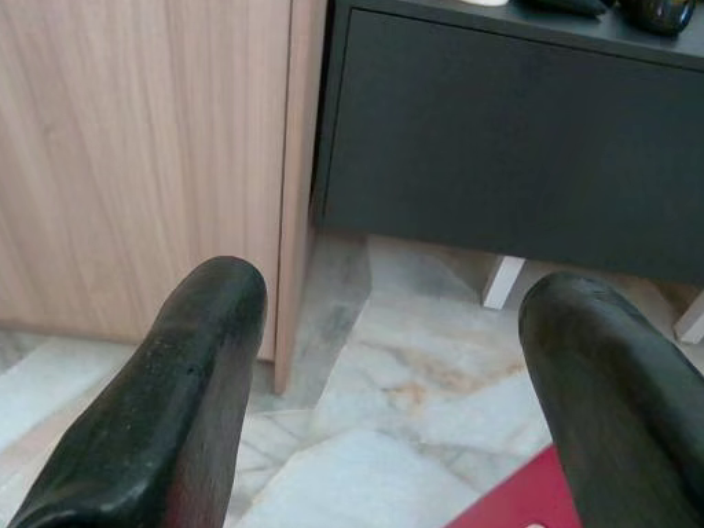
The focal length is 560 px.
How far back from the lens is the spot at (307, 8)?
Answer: 471 mm.
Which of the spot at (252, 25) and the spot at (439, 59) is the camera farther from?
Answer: The spot at (439, 59).
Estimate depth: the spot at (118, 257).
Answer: 695 mm.
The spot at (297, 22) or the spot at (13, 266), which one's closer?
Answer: The spot at (297, 22).
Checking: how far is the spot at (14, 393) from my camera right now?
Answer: 817 mm.
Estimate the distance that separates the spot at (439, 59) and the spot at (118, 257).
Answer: 458 mm.
